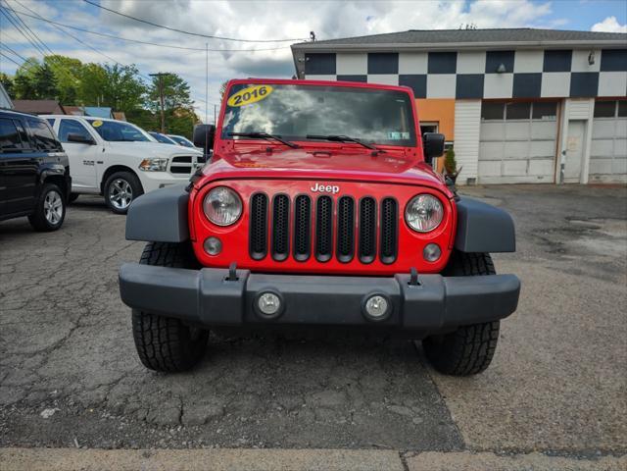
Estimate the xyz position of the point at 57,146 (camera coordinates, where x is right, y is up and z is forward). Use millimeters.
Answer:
(-3416, 1182, 6613)

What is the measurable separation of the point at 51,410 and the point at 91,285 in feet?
6.78

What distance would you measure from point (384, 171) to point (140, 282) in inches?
46.8

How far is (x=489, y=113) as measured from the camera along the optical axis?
45.9 feet

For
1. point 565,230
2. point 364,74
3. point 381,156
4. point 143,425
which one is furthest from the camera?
point 364,74

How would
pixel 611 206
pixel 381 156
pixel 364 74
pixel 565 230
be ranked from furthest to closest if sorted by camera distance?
pixel 364 74 > pixel 611 206 > pixel 565 230 > pixel 381 156

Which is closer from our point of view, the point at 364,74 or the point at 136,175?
the point at 136,175

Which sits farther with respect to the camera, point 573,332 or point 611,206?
point 611,206

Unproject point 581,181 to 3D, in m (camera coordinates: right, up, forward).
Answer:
(7.62, 1.55, 14.11)

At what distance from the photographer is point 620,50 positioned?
1319 centimetres

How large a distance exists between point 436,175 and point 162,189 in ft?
4.48

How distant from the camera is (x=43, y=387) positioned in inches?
96.3

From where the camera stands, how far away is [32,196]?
19.7 ft

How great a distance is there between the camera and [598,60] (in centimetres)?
1317

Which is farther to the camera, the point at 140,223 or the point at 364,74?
the point at 364,74

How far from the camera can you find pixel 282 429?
6.97 ft

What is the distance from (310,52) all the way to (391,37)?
2.71m

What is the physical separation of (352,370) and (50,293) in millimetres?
2590

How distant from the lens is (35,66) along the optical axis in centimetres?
5553

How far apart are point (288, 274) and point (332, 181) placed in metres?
0.45

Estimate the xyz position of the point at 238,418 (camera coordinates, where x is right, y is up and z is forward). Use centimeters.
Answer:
(-33, -81, 220)

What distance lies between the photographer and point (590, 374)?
267 cm

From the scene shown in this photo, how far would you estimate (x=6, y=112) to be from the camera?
556 cm
